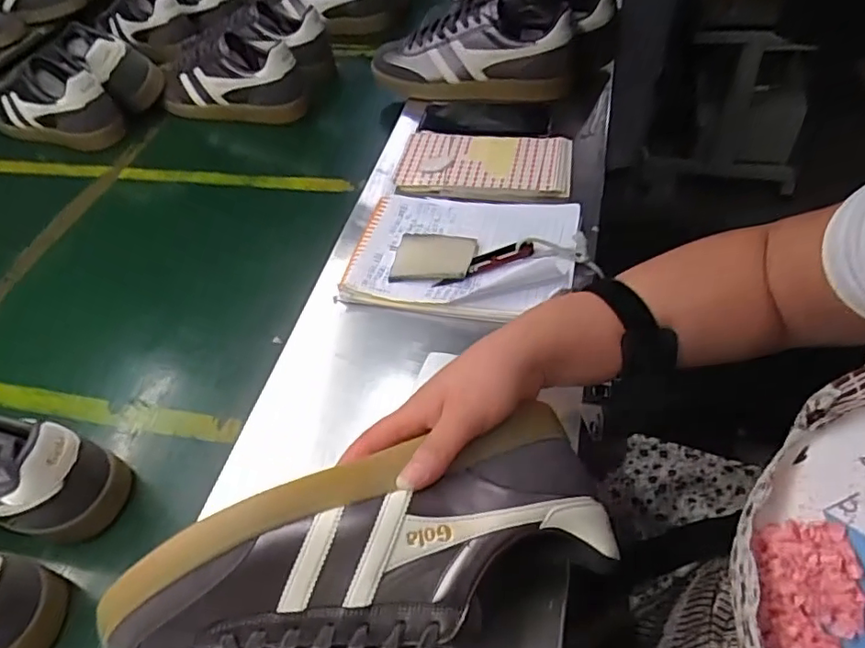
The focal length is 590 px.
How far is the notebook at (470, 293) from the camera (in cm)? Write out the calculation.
Endpoints: (349, 258), (574, 269)
True size ~ 22.3 cm
Size in pixels = sqrt((574 - 349)**2 + (269 - 258)**2) = 225 px
Depth = focal length * true size / size in pixels = 590 * 22.3 / 225 = 58.5 cm
